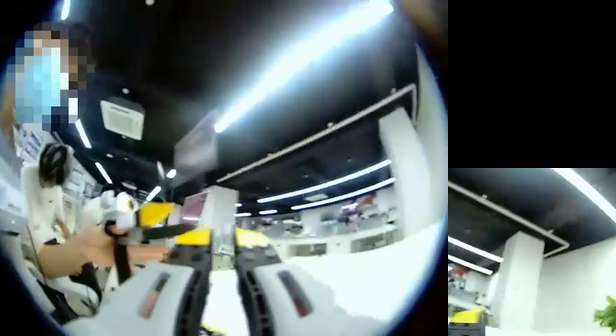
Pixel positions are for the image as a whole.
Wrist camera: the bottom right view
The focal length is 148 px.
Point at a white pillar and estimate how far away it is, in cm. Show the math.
Location: (518, 276)
Edge pixels: (498, 278), (538, 283)
Apparent size = sqrt((538 - 498)^2 + (283 - 278)^2) = 40 px
True size: about 81.1 cm
Depth = focal length * true size / apparent size = 148 * 81.1 / 40 = 300.1 cm
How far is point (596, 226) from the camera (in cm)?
281.3
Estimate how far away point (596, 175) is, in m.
1.844
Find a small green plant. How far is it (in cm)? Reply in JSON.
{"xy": [612, 312], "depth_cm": 90.4}
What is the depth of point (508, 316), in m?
2.325
